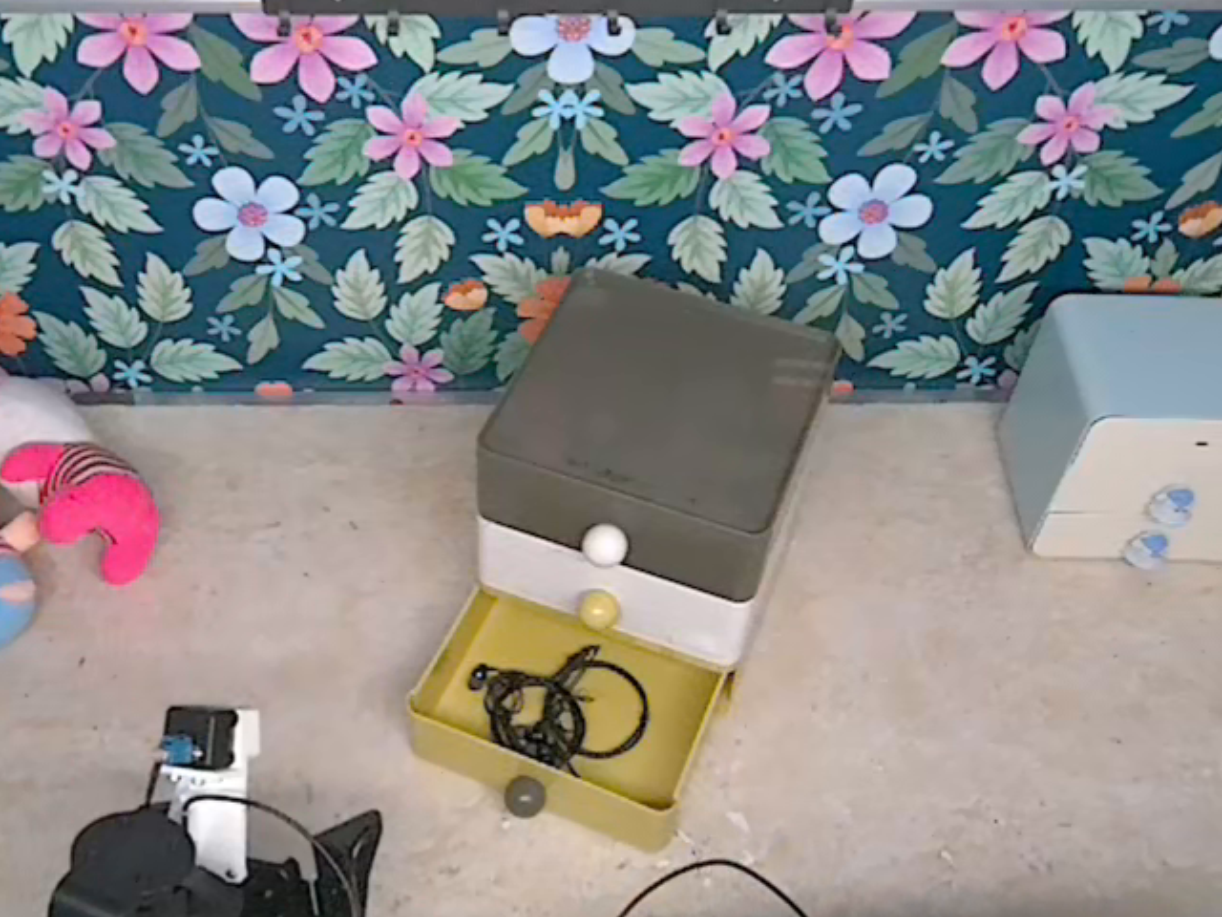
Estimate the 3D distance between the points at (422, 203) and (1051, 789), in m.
0.646
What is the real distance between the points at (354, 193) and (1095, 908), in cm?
75.0
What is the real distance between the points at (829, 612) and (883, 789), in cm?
15.7
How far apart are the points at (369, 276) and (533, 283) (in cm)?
13.7
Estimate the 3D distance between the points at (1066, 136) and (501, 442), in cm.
52.1
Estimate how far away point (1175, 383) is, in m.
1.022
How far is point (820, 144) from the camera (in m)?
1.075
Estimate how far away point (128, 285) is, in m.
1.171
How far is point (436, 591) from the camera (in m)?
1.101
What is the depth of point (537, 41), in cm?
100.9
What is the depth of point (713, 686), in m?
0.980
